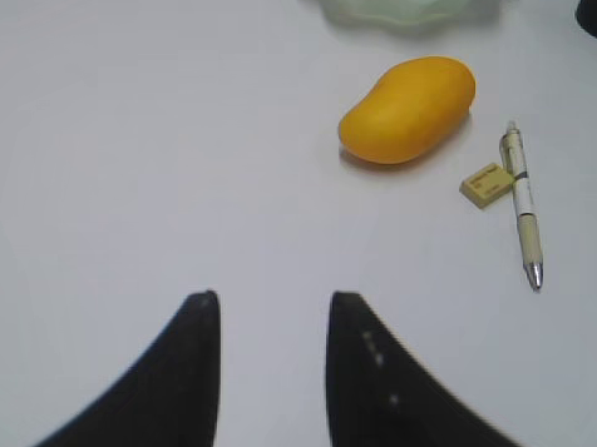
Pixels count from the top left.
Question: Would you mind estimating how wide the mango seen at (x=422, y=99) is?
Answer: around 6.4cm

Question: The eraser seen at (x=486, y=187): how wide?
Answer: around 2.3cm

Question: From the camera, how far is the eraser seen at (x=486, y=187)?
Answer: around 43.2cm

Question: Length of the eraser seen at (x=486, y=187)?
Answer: around 3.4cm

